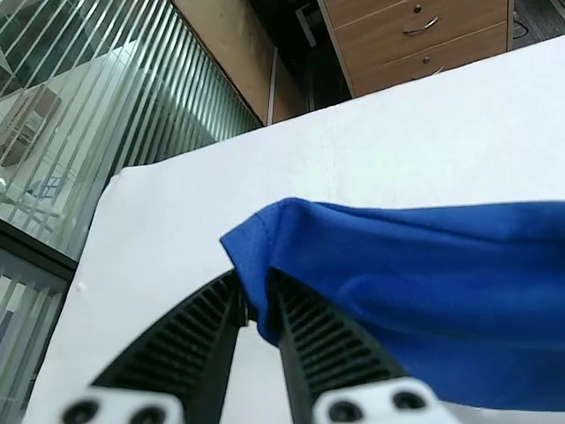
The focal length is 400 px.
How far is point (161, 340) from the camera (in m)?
0.09
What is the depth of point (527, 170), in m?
0.41
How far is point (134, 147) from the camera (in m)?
0.87
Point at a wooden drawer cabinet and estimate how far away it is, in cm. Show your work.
Pixel: (424, 36)
Edges: (337, 48), (510, 48)
Apparent span = 510 - 337 = 173 px
True span: about 50.8 cm
Distance from the camera = focal length * true span / apparent span = 400 * 50.8 / 173 = 117.5 cm
